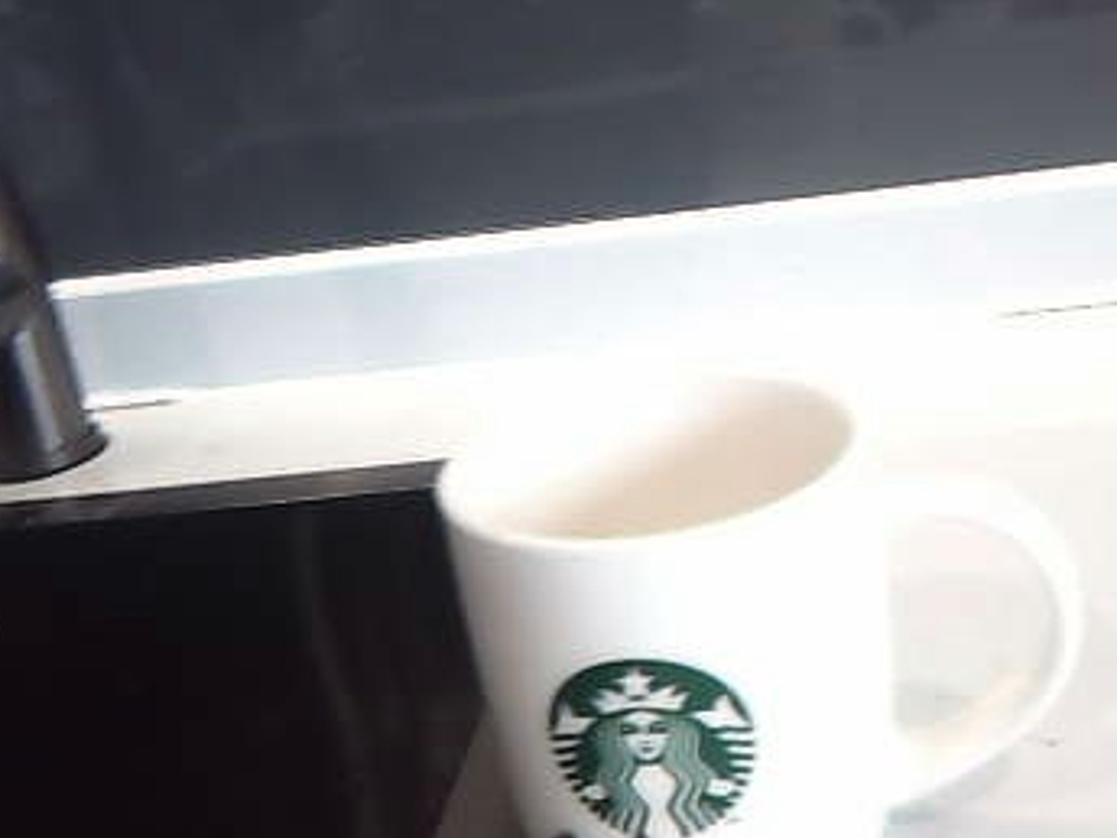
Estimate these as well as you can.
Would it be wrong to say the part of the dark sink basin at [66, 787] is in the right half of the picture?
Yes

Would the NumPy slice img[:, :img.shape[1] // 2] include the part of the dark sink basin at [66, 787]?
Yes

